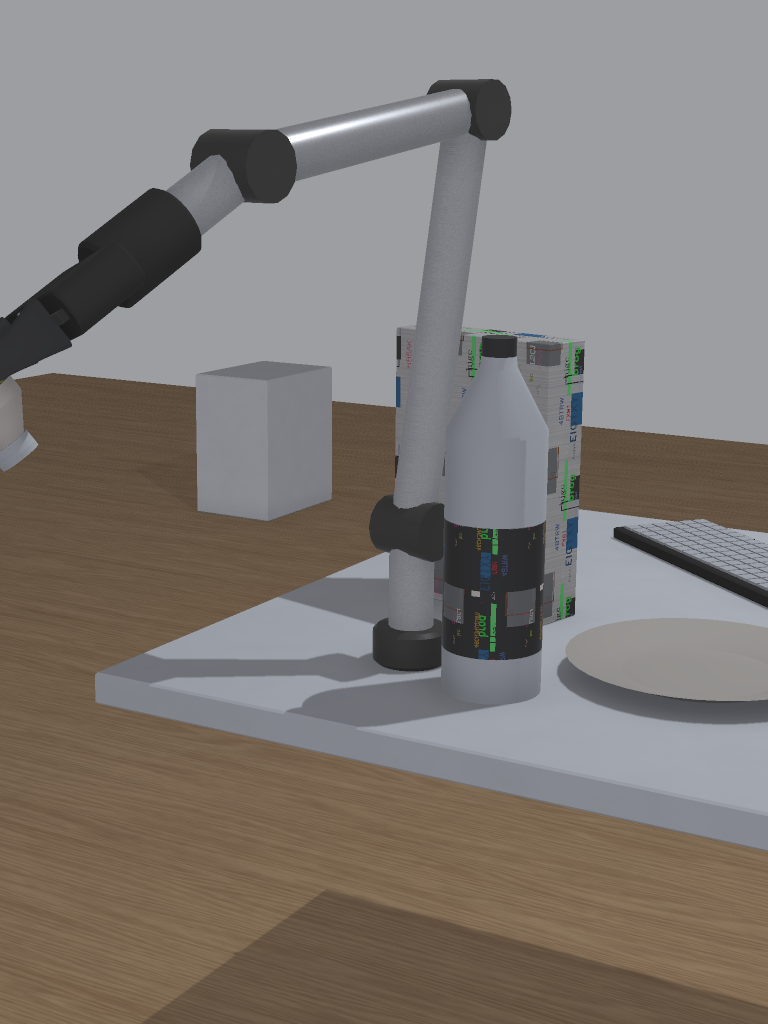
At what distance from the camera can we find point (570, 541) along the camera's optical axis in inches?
65.56

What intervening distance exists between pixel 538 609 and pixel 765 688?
0.715 feet

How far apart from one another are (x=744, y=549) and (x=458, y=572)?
0.60 meters

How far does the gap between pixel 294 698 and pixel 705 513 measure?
150.00 inches

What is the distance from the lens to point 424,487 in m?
1.49

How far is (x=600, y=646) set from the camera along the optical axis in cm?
154.7

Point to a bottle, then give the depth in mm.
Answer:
[494,535], 1390 mm

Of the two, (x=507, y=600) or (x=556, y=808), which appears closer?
(x=507, y=600)

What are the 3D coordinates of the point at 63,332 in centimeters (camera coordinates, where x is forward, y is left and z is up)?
(110.2, 21.3, 11.9)

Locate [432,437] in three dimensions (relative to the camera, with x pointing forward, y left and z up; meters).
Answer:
(1.486, -0.043, 0.067)

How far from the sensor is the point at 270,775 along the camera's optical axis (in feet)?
9.74

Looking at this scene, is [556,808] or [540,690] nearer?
[540,690]

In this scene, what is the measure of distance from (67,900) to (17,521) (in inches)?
100.41

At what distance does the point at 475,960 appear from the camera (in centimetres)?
230.7

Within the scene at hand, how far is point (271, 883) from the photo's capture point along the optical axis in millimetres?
2539

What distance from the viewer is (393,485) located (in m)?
5.45

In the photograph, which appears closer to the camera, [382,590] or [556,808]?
[382,590]

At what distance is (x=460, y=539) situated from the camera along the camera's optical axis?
1.40m
